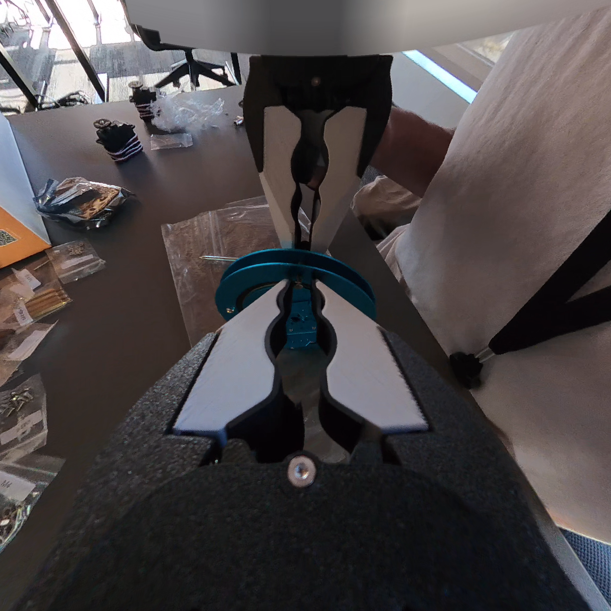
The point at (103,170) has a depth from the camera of 36.4 centimeters.
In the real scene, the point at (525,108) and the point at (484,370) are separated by 19.4 centimeters, point to point.
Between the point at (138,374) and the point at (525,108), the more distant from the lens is the point at (138,374).
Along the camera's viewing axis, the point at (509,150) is 18.3 centimeters out.
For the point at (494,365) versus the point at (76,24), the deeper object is the point at (76,24).
